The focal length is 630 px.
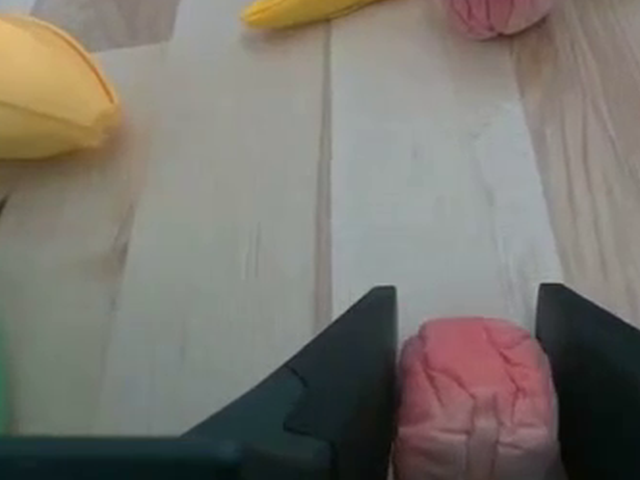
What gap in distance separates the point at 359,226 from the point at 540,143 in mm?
43

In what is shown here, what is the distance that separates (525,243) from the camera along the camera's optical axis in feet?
0.39

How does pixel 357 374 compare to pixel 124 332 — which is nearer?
pixel 357 374

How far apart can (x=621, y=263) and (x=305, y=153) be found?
0.07 m

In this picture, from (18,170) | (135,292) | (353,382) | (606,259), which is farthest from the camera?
(18,170)

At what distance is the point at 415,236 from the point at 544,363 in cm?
4.2

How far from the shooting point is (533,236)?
119mm

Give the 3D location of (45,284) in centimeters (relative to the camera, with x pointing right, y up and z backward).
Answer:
(-5.6, -0.9, -14.0)

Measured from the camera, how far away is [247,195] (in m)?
0.14

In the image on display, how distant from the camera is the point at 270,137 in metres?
0.15

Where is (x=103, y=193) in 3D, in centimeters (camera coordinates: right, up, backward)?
(-4.8, 1.1, -14.9)

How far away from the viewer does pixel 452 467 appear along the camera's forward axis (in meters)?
0.08

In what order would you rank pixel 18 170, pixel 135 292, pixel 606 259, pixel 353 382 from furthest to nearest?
pixel 18 170 > pixel 135 292 > pixel 606 259 > pixel 353 382

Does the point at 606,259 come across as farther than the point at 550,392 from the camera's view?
Yes

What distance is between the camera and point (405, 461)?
0.285 ft

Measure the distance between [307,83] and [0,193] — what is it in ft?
0.25

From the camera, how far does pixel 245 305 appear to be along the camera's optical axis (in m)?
0.13

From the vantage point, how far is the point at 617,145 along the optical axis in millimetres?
124

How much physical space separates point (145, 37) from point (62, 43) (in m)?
0.03

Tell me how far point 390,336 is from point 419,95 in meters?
0.07

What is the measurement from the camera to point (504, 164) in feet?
0.42

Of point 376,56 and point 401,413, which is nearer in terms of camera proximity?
point 401,413

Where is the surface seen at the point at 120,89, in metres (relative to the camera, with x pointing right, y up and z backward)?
(-0.050, 0.039, -0.166)
